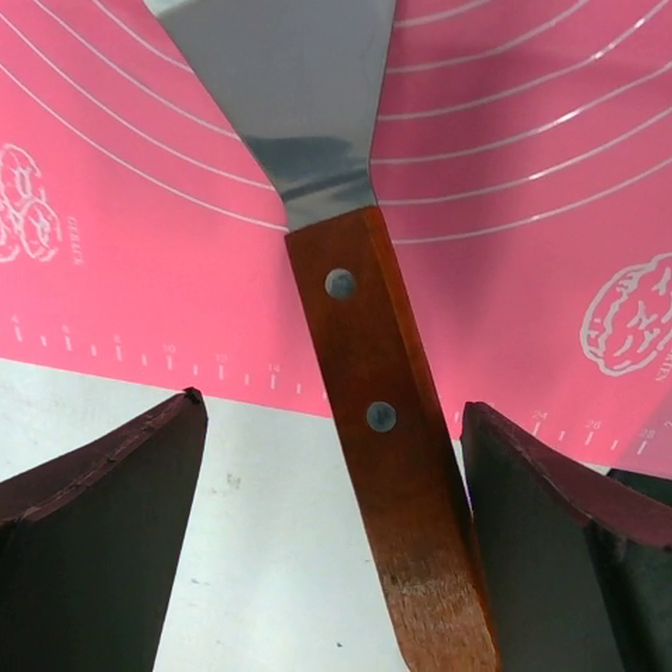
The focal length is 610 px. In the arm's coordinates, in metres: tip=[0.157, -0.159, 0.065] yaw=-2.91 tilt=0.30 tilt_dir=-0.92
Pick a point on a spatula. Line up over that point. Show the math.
Spatula: pixel (286, 56)
Going straight down, the gripper lands at: (358, 296)
Offset right in the picture ≈ -0.017 m
Offset up in the picture ≈ 0.073 m
Picture right, in the arm's axes = (cos(yaw), sin(yaw)) = (cos(-2.91), sin(-2.91)) = (-0.973, -0.230)
Picture up, in the arm's axes = (-sin(yaw), cos(yaw)) = (0.230, -0.973)
Move = offset right × picture right + offset up × picture up = -0.017 × (-0.973, -0.230) + 0.073 × (0.230, -0.973) = (0.033, -0.067) m
Goal = tip + move = (0.157, -0.159) + (0.033, -0.067) = (0.190, -0.226) m
Length of the move = √(0.033² + (-0.067)²) = 0.075 m
Lined up already (within 0.02 m)? 0.075 ≥ 0.02, so no
